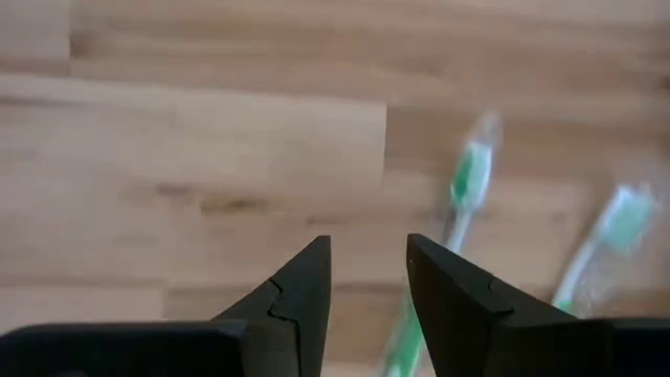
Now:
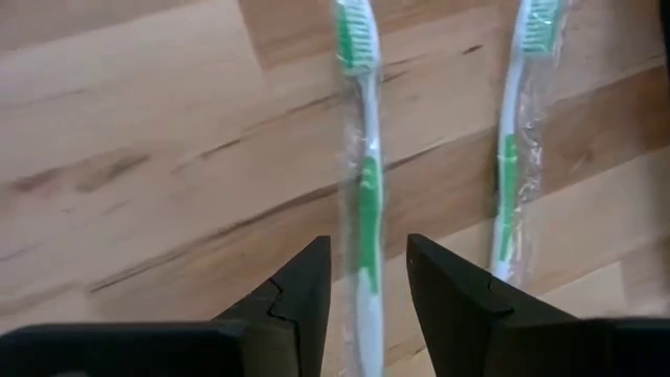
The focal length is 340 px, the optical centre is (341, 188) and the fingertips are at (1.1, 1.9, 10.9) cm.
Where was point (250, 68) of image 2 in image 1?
[375, 167]
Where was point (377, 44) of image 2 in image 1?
[485, 186]
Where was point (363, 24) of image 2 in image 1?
[481, 168]
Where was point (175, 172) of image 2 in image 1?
[282, 223]
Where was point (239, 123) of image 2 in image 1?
[348, 205]
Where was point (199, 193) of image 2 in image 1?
[293, 247]
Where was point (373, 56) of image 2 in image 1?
[478, 194]
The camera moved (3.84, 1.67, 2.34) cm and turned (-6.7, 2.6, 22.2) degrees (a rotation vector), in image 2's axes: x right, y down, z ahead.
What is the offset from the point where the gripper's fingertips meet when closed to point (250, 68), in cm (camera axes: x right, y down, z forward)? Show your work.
Same point in image 1: (375, 167)
Lens distortion: small
With the camera's turn undone = (375, 167) rotated by (6.7, -2.6, -22.2) degrees = (342, 119)
Shift in x = 342 - 250 = 92 px
Pixels from centre = 342 - 341 = 1 px
Depth = (focal length * move right - pixels from centre * move ahead) / shift = (340 * 3.84 - 1 * 2.34) / 92 = (1305.6 - 2.34) / 92 = 1303.26 / 92 = 14.2 cm
Right of the camera = (x - centre x) * depth / focal length = (250 - 341) * 14.2 / 340 = -3.8 cm
Down from the camera = (y - centre y) * depth / focal length = (68 - 188) * 14.2 / 340 = -5.0 cm
From the fingertips = (right, down, depth) - fingertips = (-3.8, -5.0, 14.2) - (1.1, 1.9, 10.9) = (-4.9, -6.9, 3.3) cm
Would closing now pinch that exact spot? no
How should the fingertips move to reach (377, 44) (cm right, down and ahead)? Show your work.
Same point in image 1: (485, 186)
Lens distortion: small
With the camera's turn undone = (485, 186) rotated by (6.7, -2.6, -22.2) degrees = (451, 96)
Shift in x = 451 - 377 = 74 px
Pixels from centre = 451 - 341 = 110 px
Depth = (focal length * move right - pixels from centre * move ahead) / shift = (340 * 3.84 - 110 * 2.34) / 74 = (1305.6 - 257.4) / 74 = 1048.2 / 74 = 14.2 cm
Right of the camera = (x - centre x) * depth / focal length = (377 - 341) * 14.2 / 340 = 1.5 cm
Down from the camera = (y - centre y) * depth / focal length = (44 - 188) * 14.2 / 340 = -6.0 cm
From the fingertips = (right, down, depth) - fingertips = (1.5, -6.0, 14.2) - (1.1, 1.9, 10.9) = (0.4, -7.9, 3.3) cm
Would closing now pinch that exact spot? no
